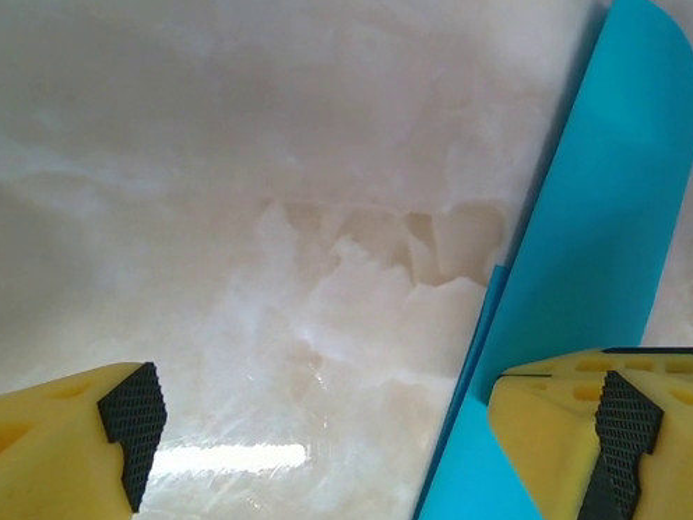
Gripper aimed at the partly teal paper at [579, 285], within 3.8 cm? Nope.
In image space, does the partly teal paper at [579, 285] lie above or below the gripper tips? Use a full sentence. In the picture, the partly teal paper at [579, 285] is above the gripper tips.
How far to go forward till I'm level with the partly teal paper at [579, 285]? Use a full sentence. Looking down the gripper's axis, the fingertips are behind the partly teal paper at [579, 285] by 0.091 m.
